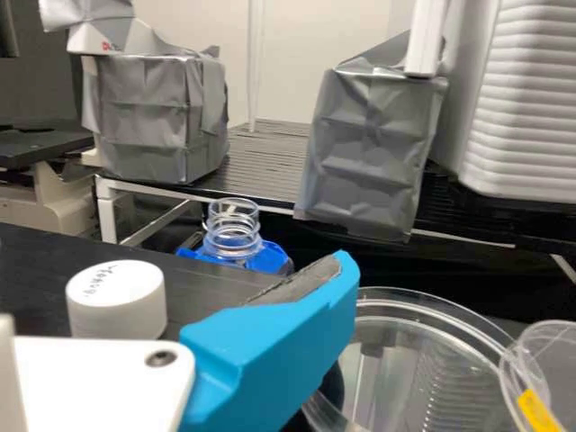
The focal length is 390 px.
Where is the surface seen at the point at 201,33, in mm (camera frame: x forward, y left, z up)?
(840, 183, 388)

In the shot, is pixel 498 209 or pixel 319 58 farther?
pixel 319 58

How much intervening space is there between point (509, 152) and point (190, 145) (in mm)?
255

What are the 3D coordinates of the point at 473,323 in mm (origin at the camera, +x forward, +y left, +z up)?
(183, -86, -49)

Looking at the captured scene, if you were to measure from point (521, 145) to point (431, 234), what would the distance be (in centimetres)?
10.6

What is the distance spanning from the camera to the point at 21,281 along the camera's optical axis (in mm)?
213

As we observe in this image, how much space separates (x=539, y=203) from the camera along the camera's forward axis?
0.883ft

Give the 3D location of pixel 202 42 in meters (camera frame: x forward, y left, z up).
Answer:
(0.845, 0.181, 0.372)

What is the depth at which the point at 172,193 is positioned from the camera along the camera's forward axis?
37.8 cm

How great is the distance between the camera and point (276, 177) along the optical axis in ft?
1.40

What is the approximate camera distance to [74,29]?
1.054 ft

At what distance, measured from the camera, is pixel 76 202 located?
42.6cm

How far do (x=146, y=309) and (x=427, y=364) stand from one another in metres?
0.12

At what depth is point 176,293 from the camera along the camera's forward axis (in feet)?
0.70

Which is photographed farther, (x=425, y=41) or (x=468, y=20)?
(x=468, y=20)

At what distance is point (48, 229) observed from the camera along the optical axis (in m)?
0.41

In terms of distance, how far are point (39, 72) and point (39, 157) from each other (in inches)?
32.71

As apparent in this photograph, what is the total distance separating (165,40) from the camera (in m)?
0.39

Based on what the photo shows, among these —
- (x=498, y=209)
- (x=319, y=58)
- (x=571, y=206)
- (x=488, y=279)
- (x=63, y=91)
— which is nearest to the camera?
(x=571, y=206)

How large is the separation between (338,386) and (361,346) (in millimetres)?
23

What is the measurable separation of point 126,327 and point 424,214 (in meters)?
0.26

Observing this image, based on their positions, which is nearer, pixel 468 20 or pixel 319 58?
pixel 468 20

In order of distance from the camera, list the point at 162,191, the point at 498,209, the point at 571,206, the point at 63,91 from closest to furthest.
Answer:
the point at 571,206, the point at 498,209, the point at 162,191, the point at 63,91
